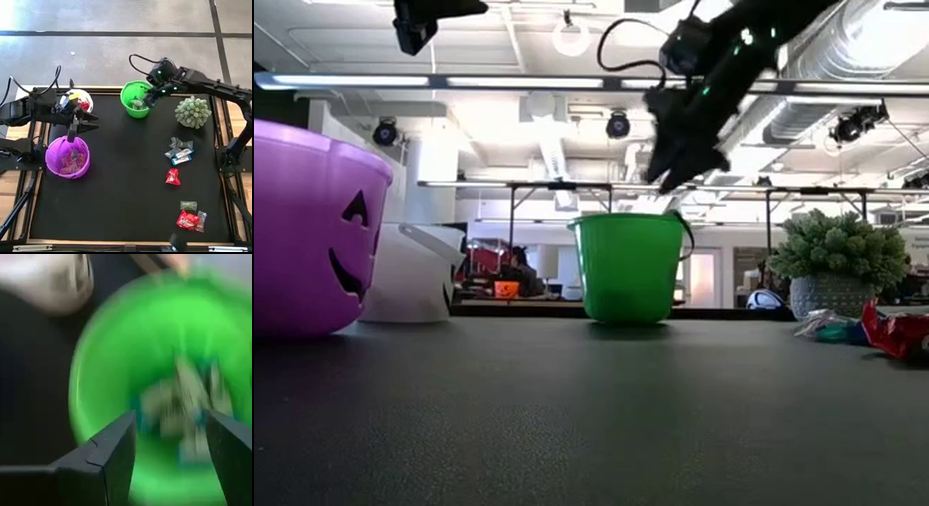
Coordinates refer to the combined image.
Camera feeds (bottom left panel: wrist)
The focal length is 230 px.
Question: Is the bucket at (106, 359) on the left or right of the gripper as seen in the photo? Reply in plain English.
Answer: For the bucket at (106, 359), it's left.

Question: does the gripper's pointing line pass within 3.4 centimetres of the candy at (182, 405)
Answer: no

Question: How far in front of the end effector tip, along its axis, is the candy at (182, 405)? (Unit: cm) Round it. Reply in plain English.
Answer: Something like 12 centimetres.

